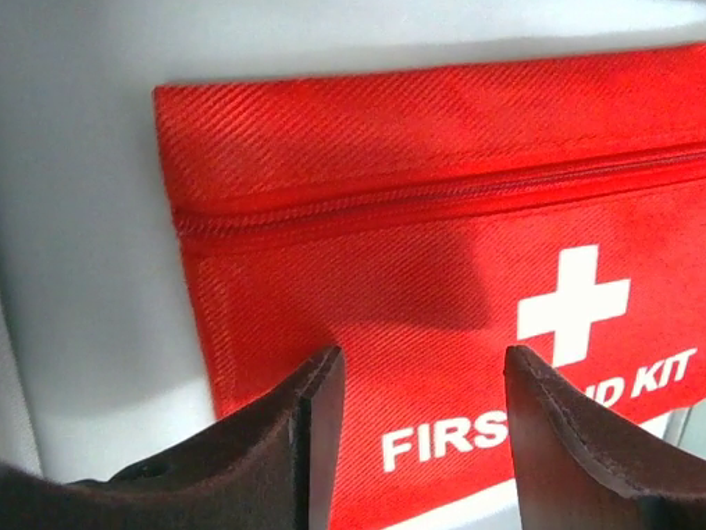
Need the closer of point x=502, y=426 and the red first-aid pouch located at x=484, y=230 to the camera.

The red first-aid pouch located at x=484, y=230.

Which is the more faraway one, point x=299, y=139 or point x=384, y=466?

Point x=384, y=466.

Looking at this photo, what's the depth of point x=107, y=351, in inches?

5.7 inches.

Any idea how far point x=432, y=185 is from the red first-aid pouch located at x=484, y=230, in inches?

0.7 inches.

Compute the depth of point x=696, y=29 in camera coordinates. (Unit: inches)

6.8 inches.

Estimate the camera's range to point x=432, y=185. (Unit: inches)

5.4 inches.

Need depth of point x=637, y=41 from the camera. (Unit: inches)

6.6 inches.

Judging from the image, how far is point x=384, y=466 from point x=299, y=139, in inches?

3.7 inches.

